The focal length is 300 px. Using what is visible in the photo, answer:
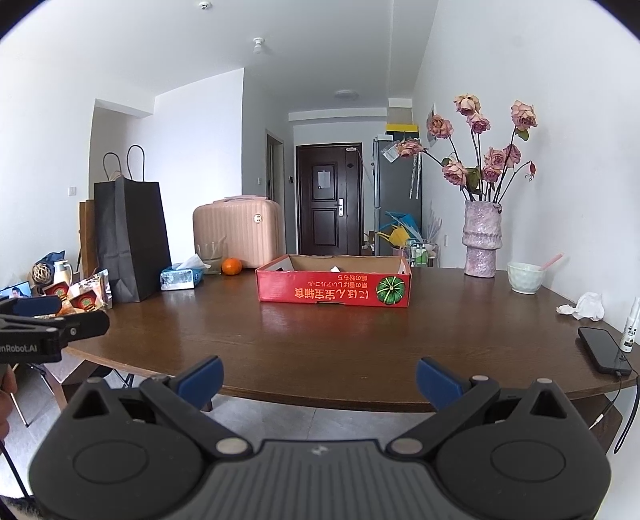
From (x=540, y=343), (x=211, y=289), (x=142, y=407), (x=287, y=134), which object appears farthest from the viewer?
(x=287, y=134)

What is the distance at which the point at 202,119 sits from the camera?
9.447 feet

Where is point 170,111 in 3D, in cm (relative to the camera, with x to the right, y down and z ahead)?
(-189.6, -224.1, 290.1)

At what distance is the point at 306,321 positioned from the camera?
0.532 metres

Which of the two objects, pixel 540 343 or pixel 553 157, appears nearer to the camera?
pixel 540 343

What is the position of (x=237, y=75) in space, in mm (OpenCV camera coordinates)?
(-966, -2463, 2683)

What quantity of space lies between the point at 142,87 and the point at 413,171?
352.2cm

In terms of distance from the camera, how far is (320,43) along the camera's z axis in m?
2.208

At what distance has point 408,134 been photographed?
3.110 m

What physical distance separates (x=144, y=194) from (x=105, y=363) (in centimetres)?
53.4

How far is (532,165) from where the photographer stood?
0.637 m

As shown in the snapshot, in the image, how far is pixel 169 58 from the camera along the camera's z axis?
2076 mm

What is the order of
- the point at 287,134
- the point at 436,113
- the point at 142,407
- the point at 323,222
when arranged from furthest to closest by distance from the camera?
the point at 323,222 → the point at 287,134 → the point at 436,113 → the point at 142,407

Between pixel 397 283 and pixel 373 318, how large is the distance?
0.093 meters

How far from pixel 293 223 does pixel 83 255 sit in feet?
15.388

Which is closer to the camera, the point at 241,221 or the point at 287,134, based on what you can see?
the point at 241,221

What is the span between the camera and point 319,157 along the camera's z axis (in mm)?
4914

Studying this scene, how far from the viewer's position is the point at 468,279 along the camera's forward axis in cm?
82.1

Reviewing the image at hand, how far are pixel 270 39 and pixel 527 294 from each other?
9.804 feet

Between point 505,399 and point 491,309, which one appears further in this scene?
point 491,309

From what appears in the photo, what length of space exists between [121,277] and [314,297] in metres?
0.500

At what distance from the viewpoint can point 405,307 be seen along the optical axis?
0.586 meters

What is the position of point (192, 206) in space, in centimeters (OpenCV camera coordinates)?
(-150.2, -96.3, 316.1)
